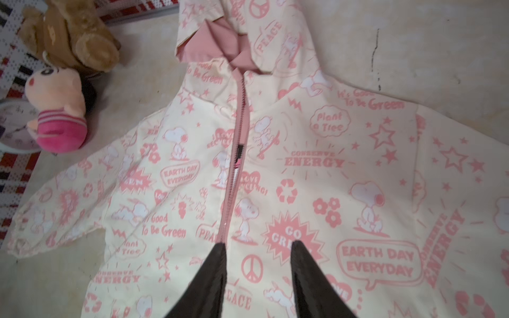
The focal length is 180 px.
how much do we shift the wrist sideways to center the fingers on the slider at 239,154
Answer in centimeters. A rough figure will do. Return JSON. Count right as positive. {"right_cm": -3}
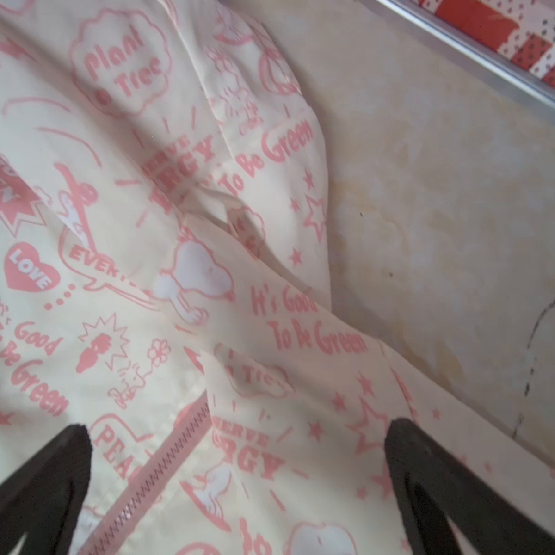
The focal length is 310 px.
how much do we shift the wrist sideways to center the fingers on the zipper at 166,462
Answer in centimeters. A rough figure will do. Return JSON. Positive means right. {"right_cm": -4}
